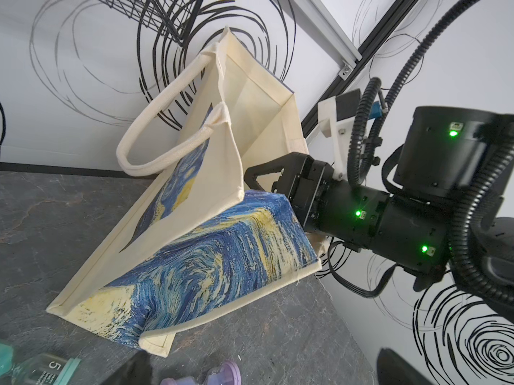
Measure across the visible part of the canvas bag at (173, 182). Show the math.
Actual size ≈ 44.6 cm
Edges: (47, 309), (277, 79)
Apparent size = sqrt((277 - 47)^2 + (309 - 79)^2) = 325 px
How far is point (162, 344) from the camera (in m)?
0.346
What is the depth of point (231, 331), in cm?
43.1
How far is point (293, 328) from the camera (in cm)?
52.2
